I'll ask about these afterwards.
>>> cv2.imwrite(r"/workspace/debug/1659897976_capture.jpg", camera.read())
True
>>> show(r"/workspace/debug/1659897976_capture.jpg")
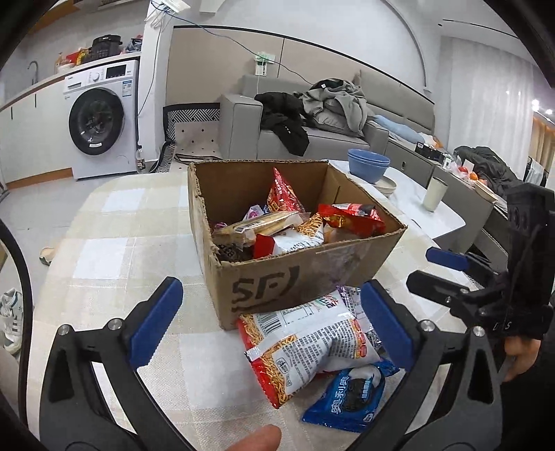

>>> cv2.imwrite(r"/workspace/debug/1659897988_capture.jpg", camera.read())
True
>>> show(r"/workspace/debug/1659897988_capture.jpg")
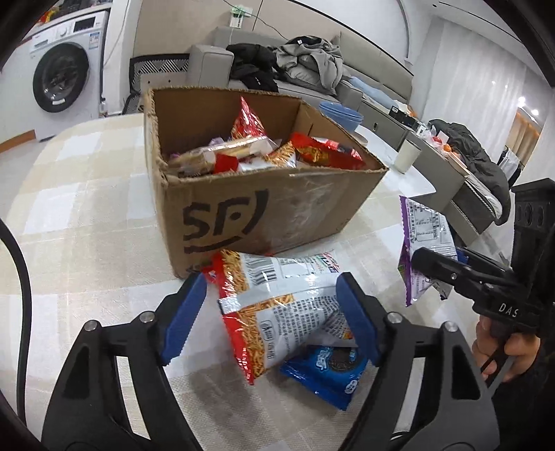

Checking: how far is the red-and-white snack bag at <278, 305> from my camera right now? 125 mm.
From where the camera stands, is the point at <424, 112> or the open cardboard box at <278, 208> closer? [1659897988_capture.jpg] The open cardboard box at <278, 208>.
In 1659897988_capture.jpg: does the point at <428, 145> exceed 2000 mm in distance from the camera Nope.
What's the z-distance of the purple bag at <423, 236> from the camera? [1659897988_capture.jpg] 172 mm.
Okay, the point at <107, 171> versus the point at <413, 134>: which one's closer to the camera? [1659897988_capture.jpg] The point at <107, 171>.
